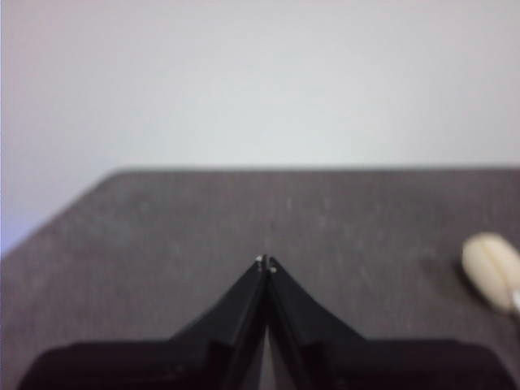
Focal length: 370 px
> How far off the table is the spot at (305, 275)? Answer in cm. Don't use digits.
Zero centimetres
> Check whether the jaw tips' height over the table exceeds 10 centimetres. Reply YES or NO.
YES
